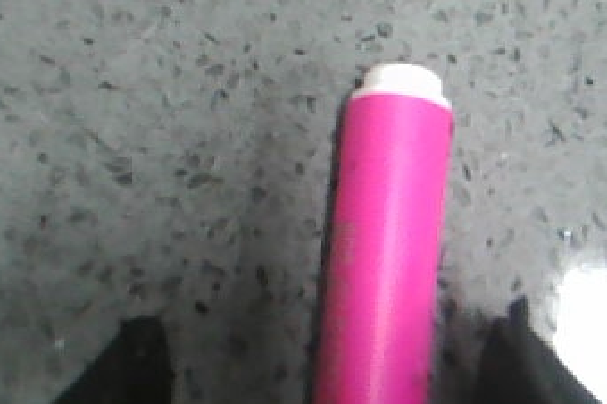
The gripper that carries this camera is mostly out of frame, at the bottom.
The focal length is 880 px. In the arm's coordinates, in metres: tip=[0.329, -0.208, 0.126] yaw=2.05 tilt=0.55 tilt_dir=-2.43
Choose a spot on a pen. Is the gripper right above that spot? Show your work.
Pen: pixel (381, 349)
Spot straight below the gripper: (327, 382)
Offset right in the image ≈ 0.008 m
Offset up in the image ≈ 0.005 m
Image right, in the arm's axes = (cos(yaw), sin(yaw)) = (cos(2.05), sin(2.05)) = (-0.461, 0.887)
Image up, in the arm's axes = (-sin(yaw), cos(yaw)) = (-0.887, -0.461)
Move = offset right * image right + offset up * image up = 0.008 * (-0.461, 0.887) + 0.005 * (-0.887, -0.461) = (-0.008, 0.005) m
Target = tip + move = (0.329, -0.208) + (-0.008, 0.005) = (0.321, -0.203) m
Length of the move = sqrt((-0.008)^2 + 0.005^2) = 0.009 m
Lined up (within 0.02 m)? 0.009 < 0.02, so yes
